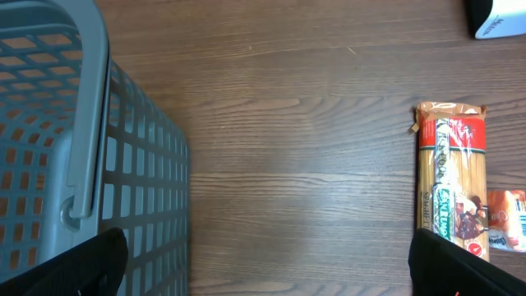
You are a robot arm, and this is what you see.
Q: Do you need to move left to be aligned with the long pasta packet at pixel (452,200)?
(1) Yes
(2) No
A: 2
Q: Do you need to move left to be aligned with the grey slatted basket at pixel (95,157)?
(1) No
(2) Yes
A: 2
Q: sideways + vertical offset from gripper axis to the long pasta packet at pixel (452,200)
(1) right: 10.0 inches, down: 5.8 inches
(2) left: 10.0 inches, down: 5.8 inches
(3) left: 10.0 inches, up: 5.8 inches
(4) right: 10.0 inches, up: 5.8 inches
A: 1
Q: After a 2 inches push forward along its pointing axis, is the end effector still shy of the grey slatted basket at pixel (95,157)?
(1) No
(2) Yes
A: 2
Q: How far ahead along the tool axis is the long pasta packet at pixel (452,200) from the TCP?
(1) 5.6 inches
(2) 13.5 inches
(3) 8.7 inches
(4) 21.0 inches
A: 3
